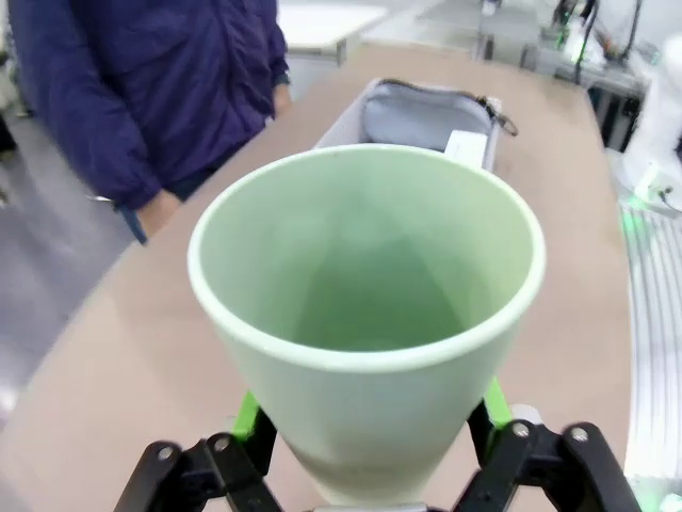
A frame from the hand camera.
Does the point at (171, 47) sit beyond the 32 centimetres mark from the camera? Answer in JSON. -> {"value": true}
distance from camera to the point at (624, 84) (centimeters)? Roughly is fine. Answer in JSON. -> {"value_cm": 127}
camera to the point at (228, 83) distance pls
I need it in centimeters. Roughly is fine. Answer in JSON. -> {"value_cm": 58}
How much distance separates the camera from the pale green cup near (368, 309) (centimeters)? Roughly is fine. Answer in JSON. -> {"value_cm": 15}
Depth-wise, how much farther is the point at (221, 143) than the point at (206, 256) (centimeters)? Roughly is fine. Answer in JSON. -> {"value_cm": 50}
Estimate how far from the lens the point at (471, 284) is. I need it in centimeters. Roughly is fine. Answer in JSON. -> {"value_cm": 12}
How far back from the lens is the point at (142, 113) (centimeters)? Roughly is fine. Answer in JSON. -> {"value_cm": 48}
